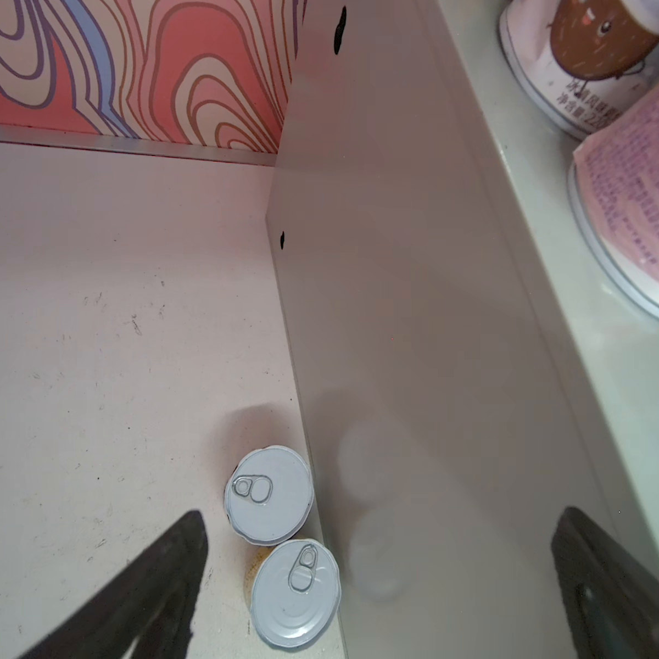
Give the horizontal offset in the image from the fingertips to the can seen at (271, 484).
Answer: 0.091 m left
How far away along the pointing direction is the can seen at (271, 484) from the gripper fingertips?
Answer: around 0.169 m
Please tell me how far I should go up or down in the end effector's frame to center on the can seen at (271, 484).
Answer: 0.174 m down
